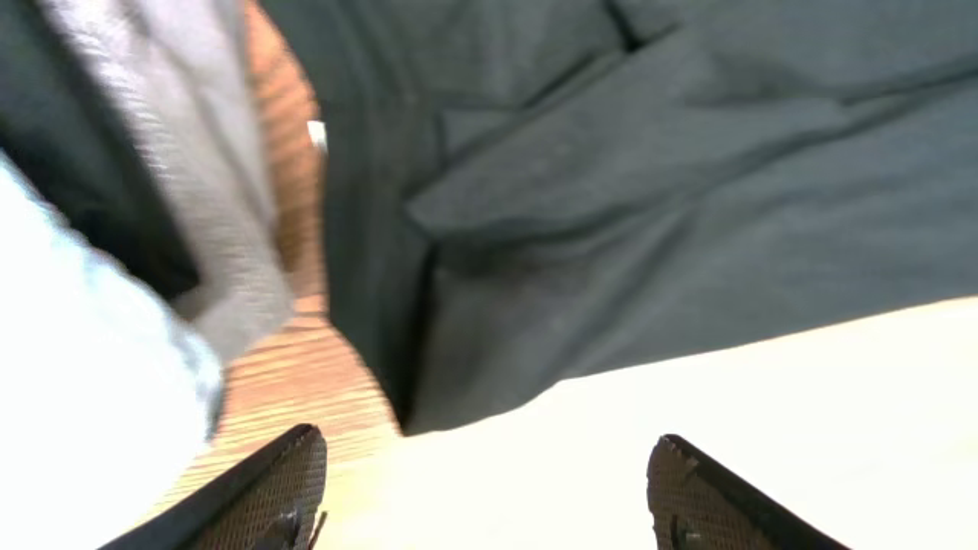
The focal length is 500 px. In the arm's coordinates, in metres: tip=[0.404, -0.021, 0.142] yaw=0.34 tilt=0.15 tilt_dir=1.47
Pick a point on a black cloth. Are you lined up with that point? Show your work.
Black cloth: at (650, 181)
Where the gripper would land: (469, 249)
Error right in the image ≈ 0.085 m
Error up in the image ≈ 0.033 m
Image right, in the arm's axes = (cos(yaw), sin(yaw)) = (cos(0.34), sin(0.34)) = (0.943, 0.333)
Image up, in the arm's axes = (-sin(yaw), cos(yaw)) = (-0.333, 0.943)
Move = error right × image right + error up × image up = 0.085 × (0.943, 0.333) + 0.033 × (-0.333, 0.943) = (0.069, 0.059) m
Goal = tip + move = (0.404, -0.021) + (0.069, 0.059) = (0.473, 0.038) m
Length of the move = √(0.069² + 0.059²) = 0.091 m
Lined up (within 0.02 m)? 0.091 ≥ 0.02, so no
